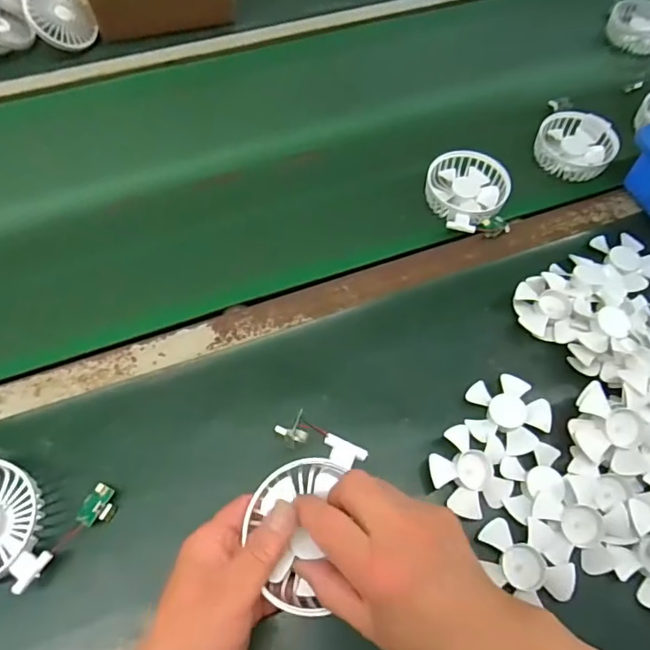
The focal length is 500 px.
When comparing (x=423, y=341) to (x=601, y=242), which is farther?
(x=601, y=242)

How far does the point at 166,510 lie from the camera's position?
1.328ft

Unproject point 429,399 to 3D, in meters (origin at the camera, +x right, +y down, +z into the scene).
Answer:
(0.094, 0.067, 0.446)

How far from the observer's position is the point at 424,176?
0.563 metres

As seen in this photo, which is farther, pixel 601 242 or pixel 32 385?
pixel 601 242

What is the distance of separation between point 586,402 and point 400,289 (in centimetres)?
19.4

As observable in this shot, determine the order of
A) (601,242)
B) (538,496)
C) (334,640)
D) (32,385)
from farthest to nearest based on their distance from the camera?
(601,242) → (32,385) → (538,496) → (334,640)

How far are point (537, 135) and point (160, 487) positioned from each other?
57.5cm

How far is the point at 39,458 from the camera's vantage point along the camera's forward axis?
0.406m

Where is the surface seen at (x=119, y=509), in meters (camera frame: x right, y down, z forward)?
(-0.166, 0.149, 0.401)

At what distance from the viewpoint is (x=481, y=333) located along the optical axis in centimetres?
47.8

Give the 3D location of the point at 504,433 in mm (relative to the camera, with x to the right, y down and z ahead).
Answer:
(156, 94, 430)

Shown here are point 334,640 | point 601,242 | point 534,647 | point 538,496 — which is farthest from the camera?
point 601,242

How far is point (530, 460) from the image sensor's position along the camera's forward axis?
1.369 ft

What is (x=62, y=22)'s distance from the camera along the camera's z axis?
650 mm

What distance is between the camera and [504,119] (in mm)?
631

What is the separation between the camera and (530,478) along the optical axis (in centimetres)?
40.8

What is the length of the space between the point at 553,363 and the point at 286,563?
0.312 metres

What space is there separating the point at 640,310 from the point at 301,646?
42.1 cm

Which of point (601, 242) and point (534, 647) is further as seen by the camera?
point (601, 242)

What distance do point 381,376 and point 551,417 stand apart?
15.0cm

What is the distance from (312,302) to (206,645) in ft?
1.005

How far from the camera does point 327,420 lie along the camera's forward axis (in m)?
0.442
